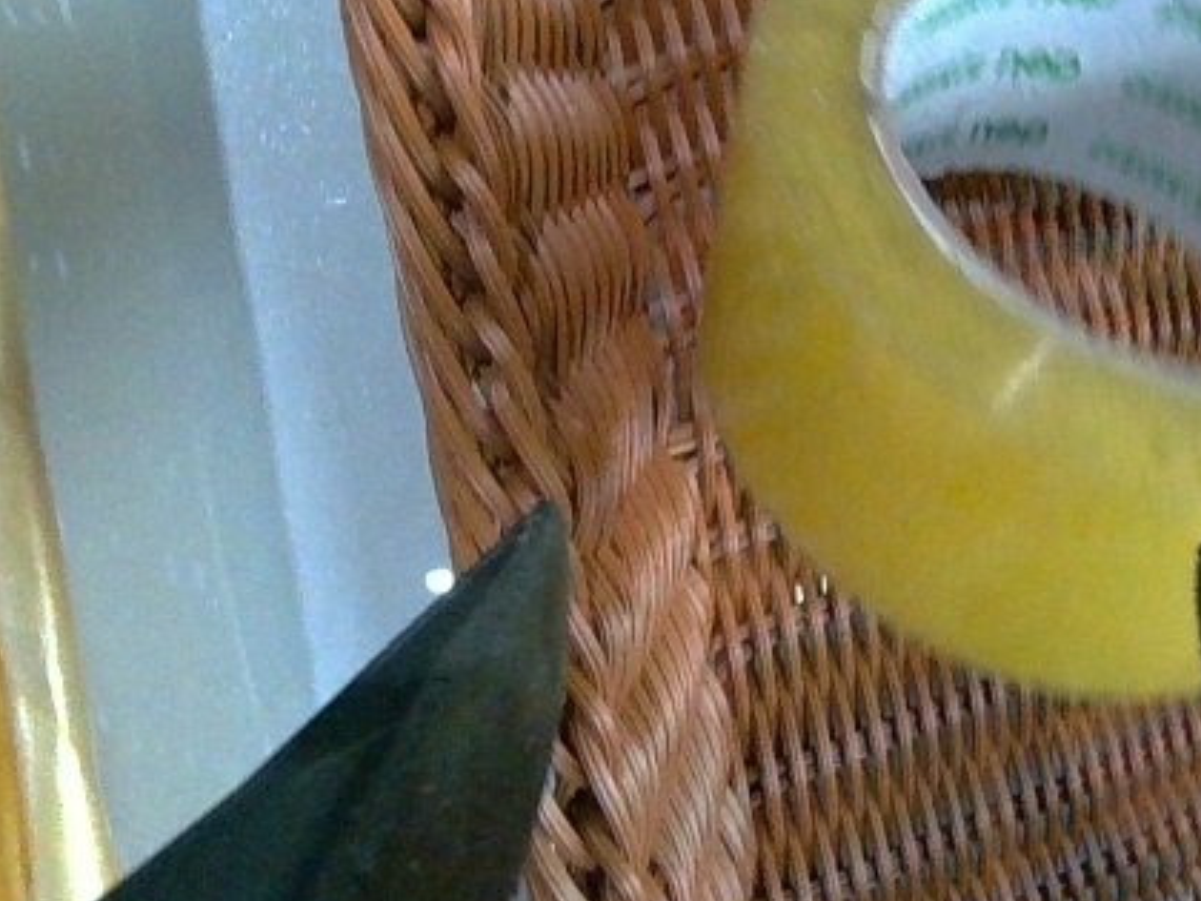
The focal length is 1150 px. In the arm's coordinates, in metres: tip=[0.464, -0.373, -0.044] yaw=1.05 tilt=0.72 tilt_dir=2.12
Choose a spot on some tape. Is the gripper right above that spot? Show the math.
Tape: pixel (1145, 384)
Where the gripper would land: (636, 495)
Gap right in the picture ≈ 0.035 m
Gap up in the picture ≈ 0.015 m
Picture right, in the arm's axes = (cos(yaw), sin(yaw)) = (cos(1.05), sin(1.05)) = (0.498, 0.867)
Picture up, in the arm's axes = (-sin(yaw), cos(yaw)) = (-0.867, 0.498)
Move = gap right × picture right + gap up × picture up = 0.035 × (0.498, 0.867) + 0.015 × (-0.867, 0.498) = (0.004, 0.038) m
Target = tip + move = (0.464, -0.373) + (0.004, 0.038) = (0.468, -0.335) m
Length of the move = √(0.004² + 0.038²) = 0.038 m
Lined up (within 0.02 m)? 0.038 ≥ 0.02, so no
